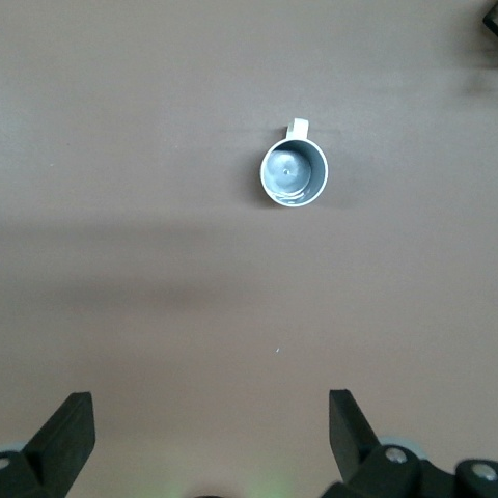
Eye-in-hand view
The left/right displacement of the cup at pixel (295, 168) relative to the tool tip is 3.7 in right.
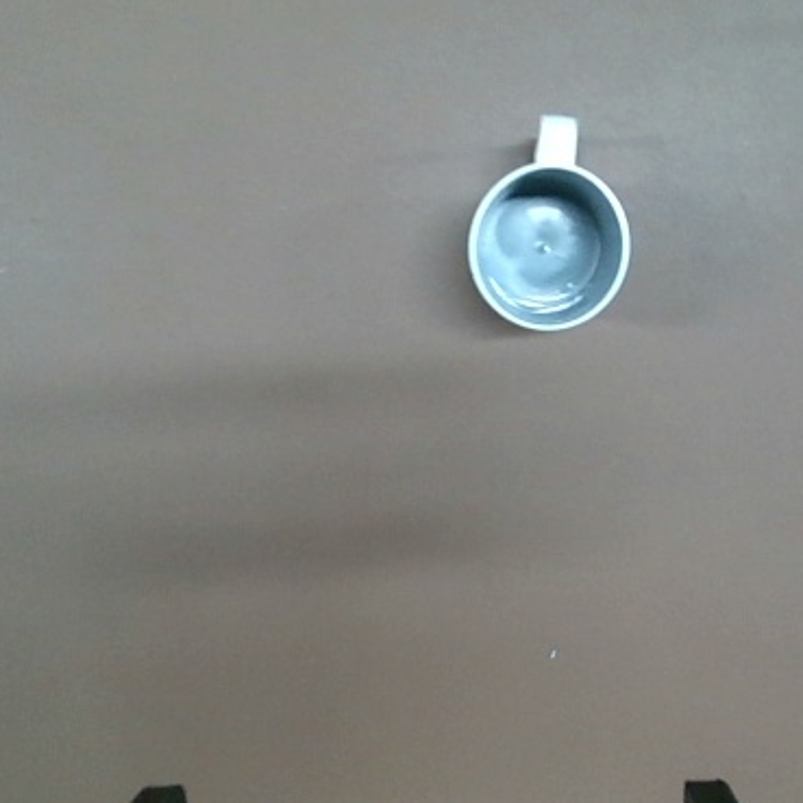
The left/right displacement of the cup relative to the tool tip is 1.8 in right.
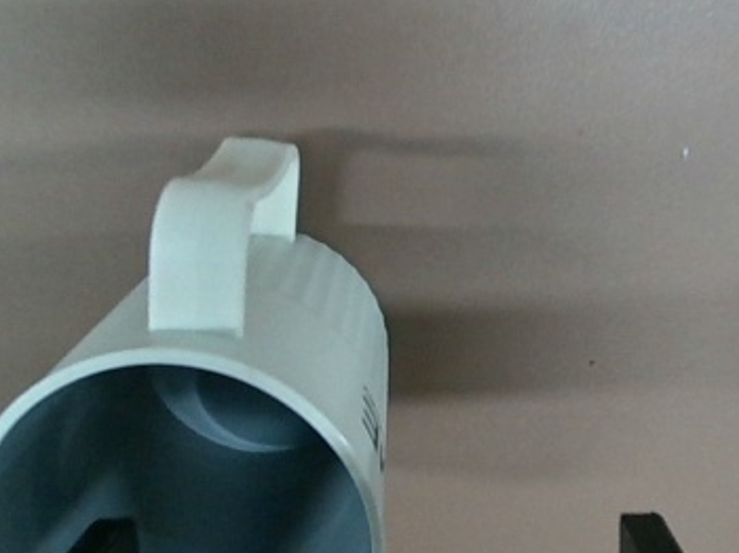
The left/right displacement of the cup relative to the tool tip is 2.1 in left.
